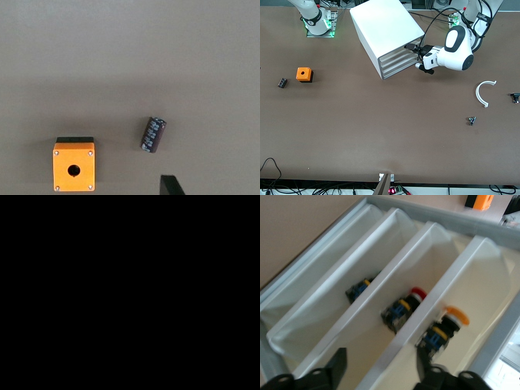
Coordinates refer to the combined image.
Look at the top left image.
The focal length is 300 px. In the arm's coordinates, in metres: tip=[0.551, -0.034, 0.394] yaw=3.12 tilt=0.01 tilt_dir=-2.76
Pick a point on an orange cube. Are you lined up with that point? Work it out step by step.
Orange cube: at (74, 166)
Going straight down, the gripper lands at: (84, 82)
Gap right in the picture ≈ -0.022 m
Gap up in the picture ≈ -0.148 m
Picture right, in the arm's axes = (cos(yaw), sin(yaw)) = (cos(3.12), sin(3.12)) = (-1.000, 0.022)
Picture up, in the arm's axes = (-sin(yaw), cos(yaw)) = (-0.022, -1.000)
Move = gap right × picture right + gap up × picture up = -0.022 × (-1.000, 0.022) + (-0.148) × (-0.022, -1.000) = (0.025, 0.148) m
Target = tip + move = (0.551, -0.034) + (0.025, 0.148) = (0.576, 0.114) m
Distance to move = √(0.025² + 0.148²) = 0.150 m
Lined up (within 0.02 m)? 0.150 ≥ 0.02, so no
